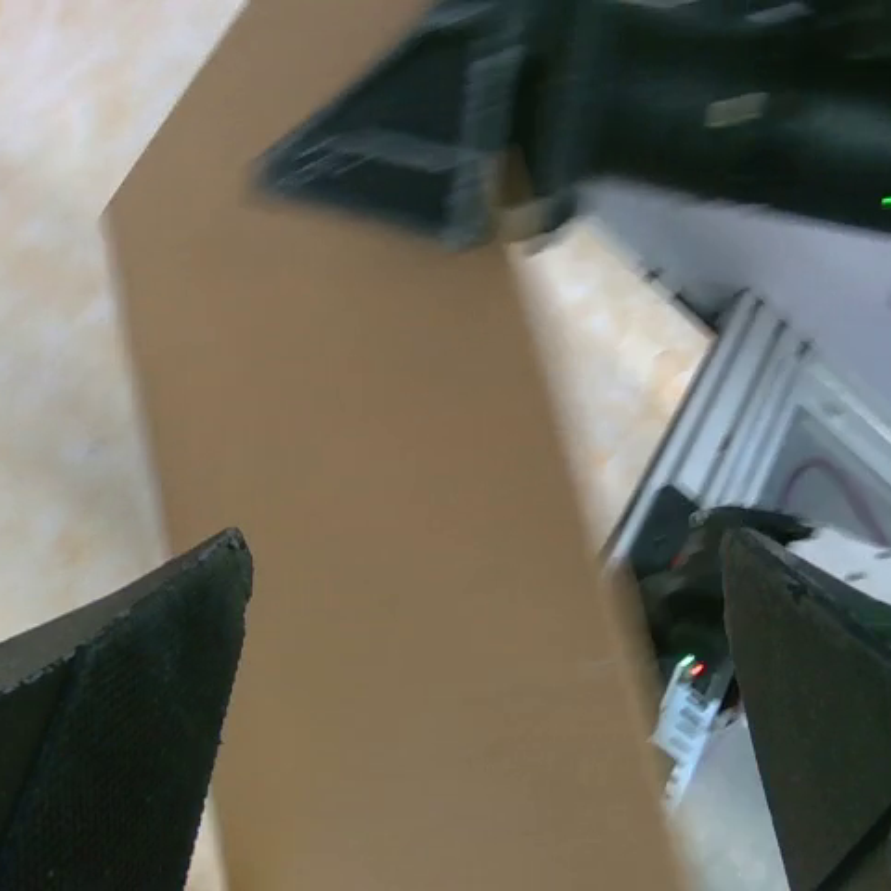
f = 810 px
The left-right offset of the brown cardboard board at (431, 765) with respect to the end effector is 2.0 centimeters to the left.
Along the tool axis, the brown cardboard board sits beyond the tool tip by 1.6 centimeters.
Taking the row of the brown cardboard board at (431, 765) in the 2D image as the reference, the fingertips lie above it.
